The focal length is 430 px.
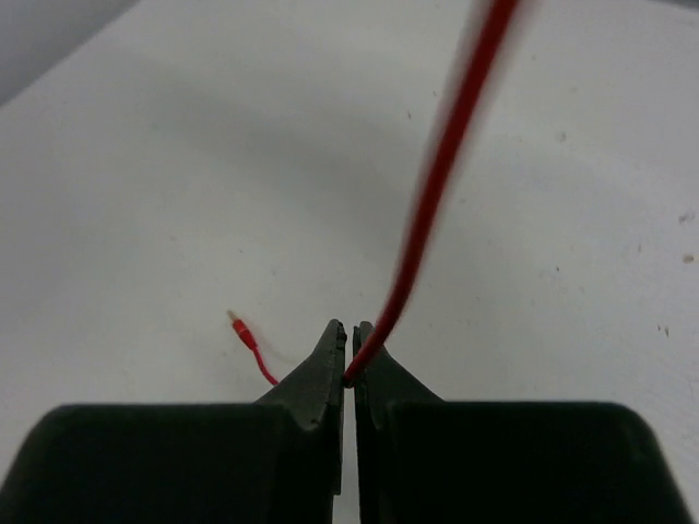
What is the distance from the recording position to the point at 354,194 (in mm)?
286

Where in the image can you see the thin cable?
(437,186)

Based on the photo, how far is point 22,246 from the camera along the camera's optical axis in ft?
1.045

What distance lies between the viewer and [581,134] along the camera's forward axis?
277 millimetres

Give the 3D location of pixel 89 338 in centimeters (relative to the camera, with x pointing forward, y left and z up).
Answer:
(27.0, 17.1, -4.6)

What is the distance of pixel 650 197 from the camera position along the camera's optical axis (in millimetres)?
248

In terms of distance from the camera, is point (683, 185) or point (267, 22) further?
point (267, 22)

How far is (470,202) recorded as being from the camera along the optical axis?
26.8 centimetres

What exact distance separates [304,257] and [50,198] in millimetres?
228

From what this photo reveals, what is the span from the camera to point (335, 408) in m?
0.077

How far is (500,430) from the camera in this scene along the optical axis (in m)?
0.032

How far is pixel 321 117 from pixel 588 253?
208 millimetres

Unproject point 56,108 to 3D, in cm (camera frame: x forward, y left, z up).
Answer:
(39.2, 28.0, 14.8)

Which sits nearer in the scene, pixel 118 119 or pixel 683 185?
pixel 683 185

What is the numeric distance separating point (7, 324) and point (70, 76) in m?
0.262

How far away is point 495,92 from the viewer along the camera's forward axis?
306mm

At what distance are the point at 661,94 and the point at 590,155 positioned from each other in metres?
0.071
